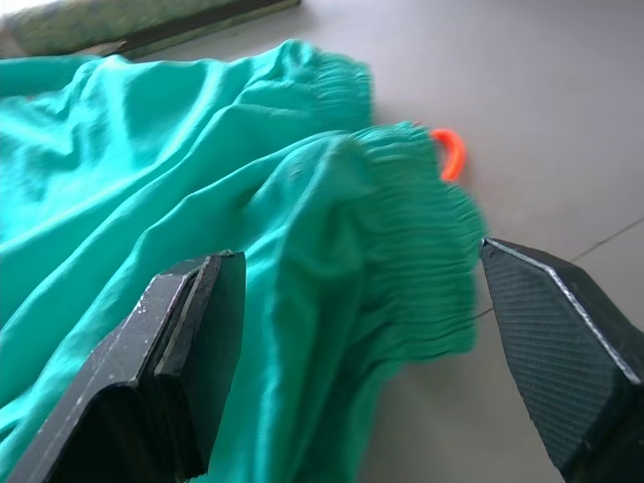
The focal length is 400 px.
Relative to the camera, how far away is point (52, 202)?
180 millimetres

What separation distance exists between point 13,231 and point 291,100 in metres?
0.129

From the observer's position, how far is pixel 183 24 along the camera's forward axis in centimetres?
27.2

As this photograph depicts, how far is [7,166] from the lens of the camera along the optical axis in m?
0.201

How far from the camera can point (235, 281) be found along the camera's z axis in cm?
8.7

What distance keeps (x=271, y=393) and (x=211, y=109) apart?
0.420 feet

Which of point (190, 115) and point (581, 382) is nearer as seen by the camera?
point (581, 382)

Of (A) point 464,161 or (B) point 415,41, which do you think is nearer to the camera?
(A) point 464,161

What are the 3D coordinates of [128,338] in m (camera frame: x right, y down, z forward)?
(-0.031, 0.016, 0.061)

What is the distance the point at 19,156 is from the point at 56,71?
77 mm

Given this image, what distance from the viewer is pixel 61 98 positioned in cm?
23.7

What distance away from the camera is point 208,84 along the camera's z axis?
0.636 ft

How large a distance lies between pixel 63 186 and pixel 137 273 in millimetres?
108

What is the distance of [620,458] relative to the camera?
5.7 cm

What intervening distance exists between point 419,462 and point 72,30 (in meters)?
0.305

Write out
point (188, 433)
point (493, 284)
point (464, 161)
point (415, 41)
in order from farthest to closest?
1. point (415, 41)
2. point (464, 161)
3. point (493, 284)
4. point (188, 433)

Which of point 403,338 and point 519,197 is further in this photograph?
point 519,197

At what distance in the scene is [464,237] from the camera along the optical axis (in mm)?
129

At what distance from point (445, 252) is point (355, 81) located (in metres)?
0.089

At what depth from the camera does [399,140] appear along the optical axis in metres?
0.144

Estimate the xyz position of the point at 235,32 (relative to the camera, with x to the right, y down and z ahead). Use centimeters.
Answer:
(-6.1, -14.2, 27.2)

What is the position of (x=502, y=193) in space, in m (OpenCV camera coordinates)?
(0.075, -0.019, 0.166)

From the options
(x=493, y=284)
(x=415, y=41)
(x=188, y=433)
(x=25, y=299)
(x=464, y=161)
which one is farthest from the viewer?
(x=415, y=41)
